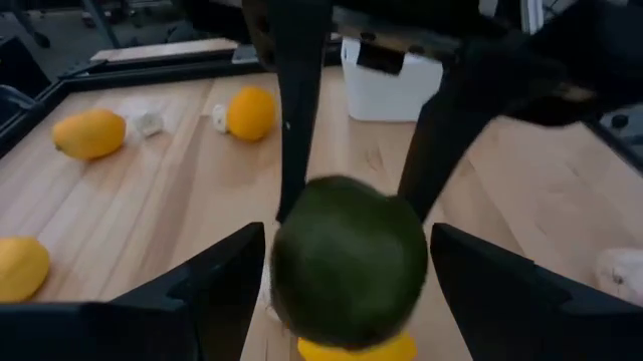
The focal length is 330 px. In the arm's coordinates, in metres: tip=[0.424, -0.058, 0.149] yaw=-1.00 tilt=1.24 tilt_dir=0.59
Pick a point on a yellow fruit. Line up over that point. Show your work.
Yellow fruit: pixel (87, 135)
Where the gripper would land: (353, 240)
Offset right in the image: about -0.289 m
Offset up in the image: about 0.249 m
Image right, in the arm's axes = (cos(yaw), sin(yaw)) = (cos(-1.00), sin(-1.00)) = (0.540, -0.841)
Image up, in the arm's axes = (-sin(yaw), cos(yaw)) = (0.841, 0.540)
Move = offset right * image right + offset up * image up = -0.289 * (0.540, -0.841) + 0.249 * (0.841, 0.540) = (0.053, 0.378) m
Goal = tip + move = (0.424, -0.058) + (0.053, 0.378) = (0.477, 0.320) m
Length of the move = sqrt(0.053^2 + 0.378^2) = 0.382 m
Lined up before the move (within 0.02 m)? 0.382 >= 0.02, so no
